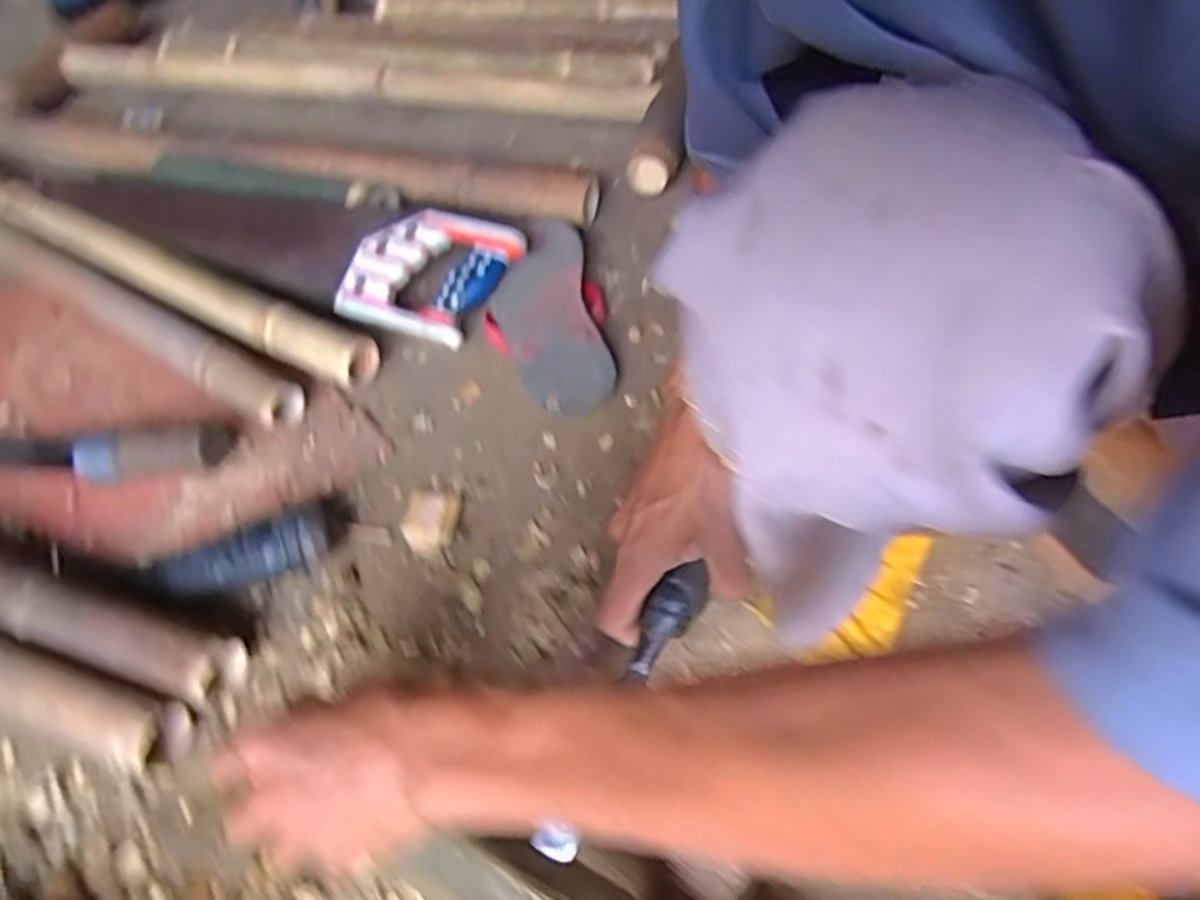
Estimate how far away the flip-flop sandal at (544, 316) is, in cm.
68.8
